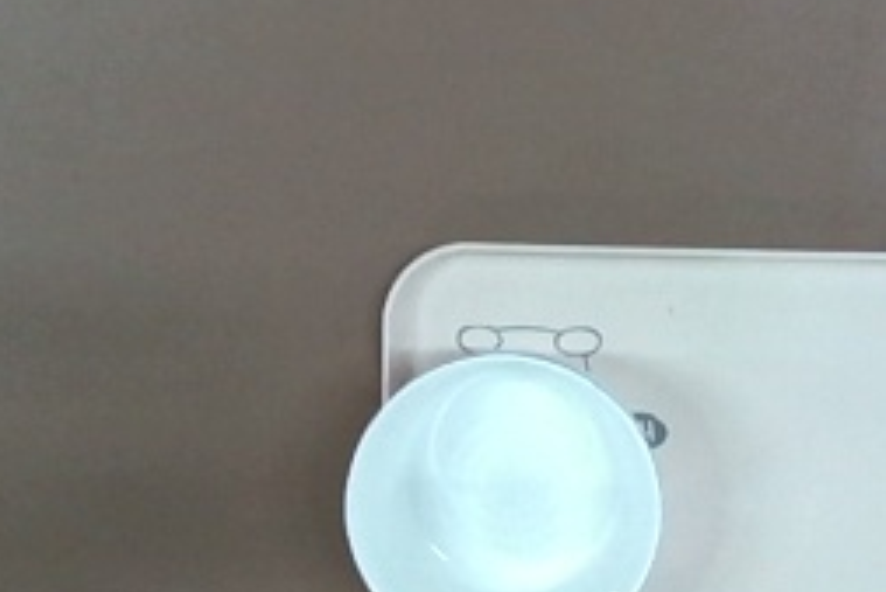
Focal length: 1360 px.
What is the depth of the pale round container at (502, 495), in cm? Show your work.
Real size ≈ 11.8 cm
Edge pixels: (348, 507), (660, 507)
Apparent size = 660 - 348 = 312 px
Distance = focal length × real size / apparent size = 1360 × 11.8 / 312 = 51.4 cm
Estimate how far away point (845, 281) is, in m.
0.560
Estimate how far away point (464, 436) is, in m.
0.549
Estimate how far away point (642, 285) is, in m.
0.560
